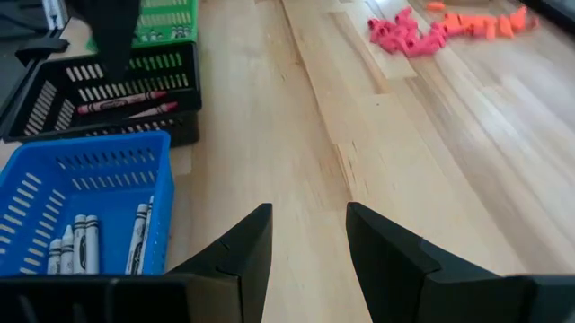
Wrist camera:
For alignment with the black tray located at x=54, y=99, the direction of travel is left.
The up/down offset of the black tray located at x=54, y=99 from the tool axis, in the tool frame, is 15 mm up.
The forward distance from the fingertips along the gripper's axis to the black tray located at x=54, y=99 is 192 mm.
